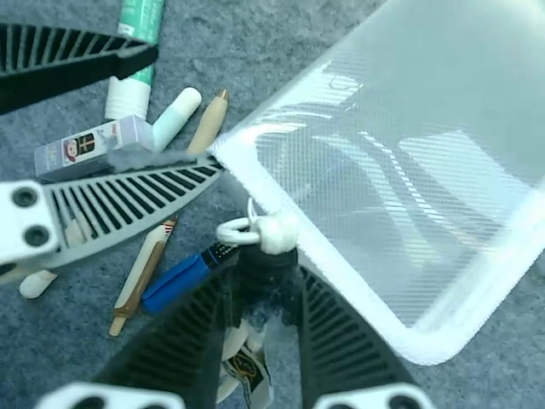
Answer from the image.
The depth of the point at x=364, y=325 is 10 centimetres.
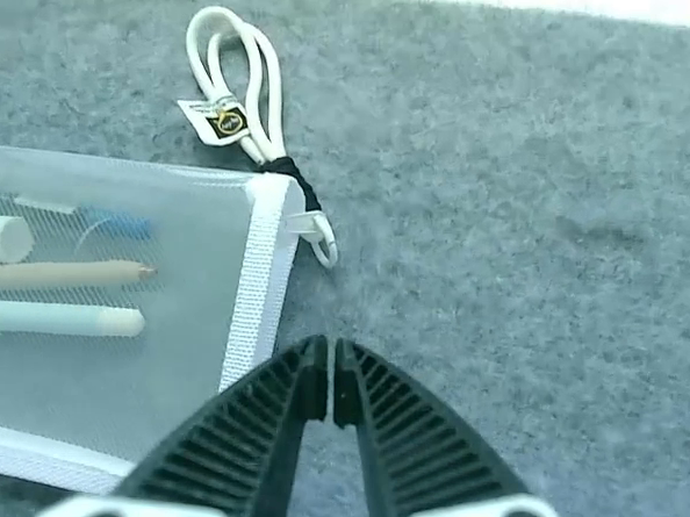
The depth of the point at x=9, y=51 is 28 centimetres.
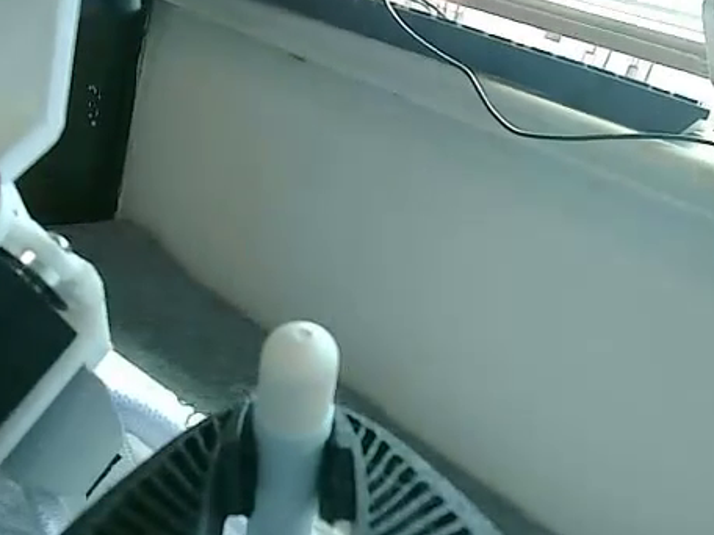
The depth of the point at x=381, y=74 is 55 centimetres.
